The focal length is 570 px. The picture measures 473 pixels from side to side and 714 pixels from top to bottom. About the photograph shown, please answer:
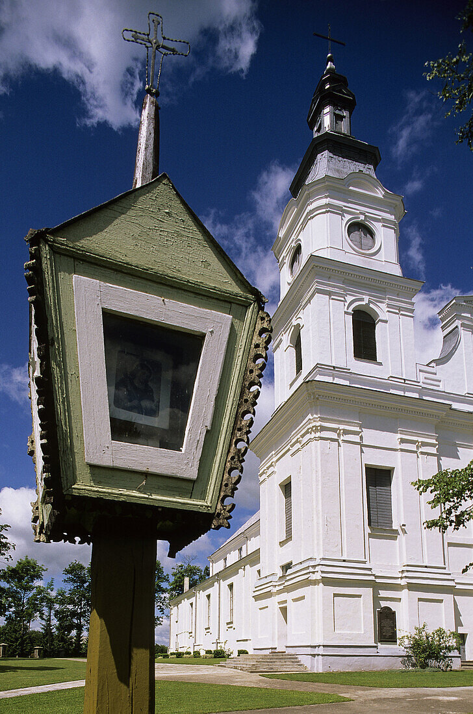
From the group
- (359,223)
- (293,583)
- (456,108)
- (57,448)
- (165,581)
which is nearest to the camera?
(57,448)

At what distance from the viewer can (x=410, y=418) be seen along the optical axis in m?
23.2

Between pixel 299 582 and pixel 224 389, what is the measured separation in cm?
2060

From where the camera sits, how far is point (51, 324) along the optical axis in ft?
5.07

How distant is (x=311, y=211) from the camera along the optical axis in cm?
2650

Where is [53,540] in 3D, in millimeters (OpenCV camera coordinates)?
(-578, 580, 1801)

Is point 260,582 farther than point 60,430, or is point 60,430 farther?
point 260,582

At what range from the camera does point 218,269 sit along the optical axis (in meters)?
1.83

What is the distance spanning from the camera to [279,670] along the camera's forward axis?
18.6 metres

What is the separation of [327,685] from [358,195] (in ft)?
68.3

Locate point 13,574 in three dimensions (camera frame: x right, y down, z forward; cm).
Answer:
(-1796, 1760, 4597)

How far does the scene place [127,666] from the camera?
162cm

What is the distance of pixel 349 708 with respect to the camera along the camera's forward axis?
9.59 m

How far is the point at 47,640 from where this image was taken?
52.3 meters

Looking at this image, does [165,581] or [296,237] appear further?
[165,581]

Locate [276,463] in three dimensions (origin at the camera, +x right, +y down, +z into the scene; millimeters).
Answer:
(1784, 4742, 25422)

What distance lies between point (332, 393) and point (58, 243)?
20951mm

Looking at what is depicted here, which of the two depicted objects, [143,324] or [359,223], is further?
[359,223]

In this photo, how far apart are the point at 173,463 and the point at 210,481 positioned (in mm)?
128

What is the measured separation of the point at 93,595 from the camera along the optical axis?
5.43ft

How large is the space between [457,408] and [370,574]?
874 cm

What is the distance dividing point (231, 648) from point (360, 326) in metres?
23.1

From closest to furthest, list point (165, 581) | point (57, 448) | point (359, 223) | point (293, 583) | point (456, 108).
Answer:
point (57, 448)
point (456, 108)
point (293, 583)
point (359, 223)
point (165, 581)
